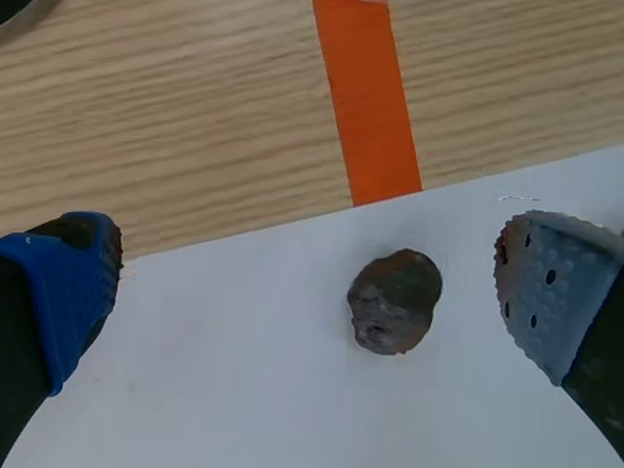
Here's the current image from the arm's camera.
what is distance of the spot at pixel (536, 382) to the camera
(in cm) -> Roughly 18.1 centimetres
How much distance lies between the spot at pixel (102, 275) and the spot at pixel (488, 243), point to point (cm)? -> Roughly 11.2 centimetres
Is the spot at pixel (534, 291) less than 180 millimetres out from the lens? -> Yes
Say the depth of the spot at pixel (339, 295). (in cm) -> Roughly 16.8 centimetres
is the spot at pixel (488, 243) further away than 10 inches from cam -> No
